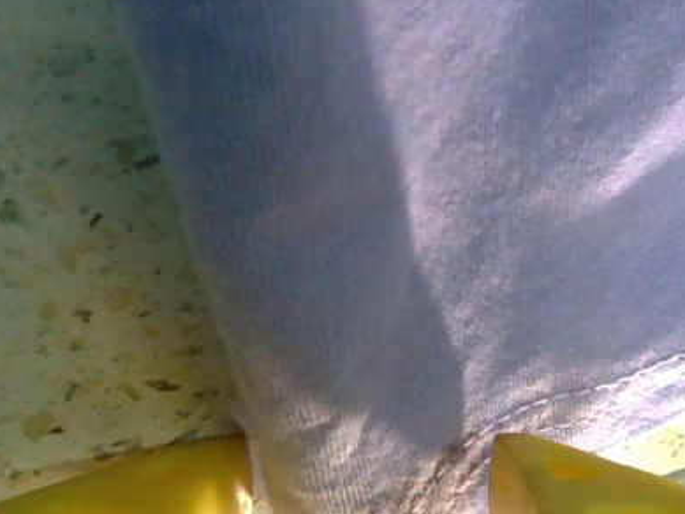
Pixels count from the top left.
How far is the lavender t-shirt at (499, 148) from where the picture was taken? 6.9 centimeters
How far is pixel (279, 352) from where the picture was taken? 6.8 centimeters
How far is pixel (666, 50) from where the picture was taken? 6.7 centimeters
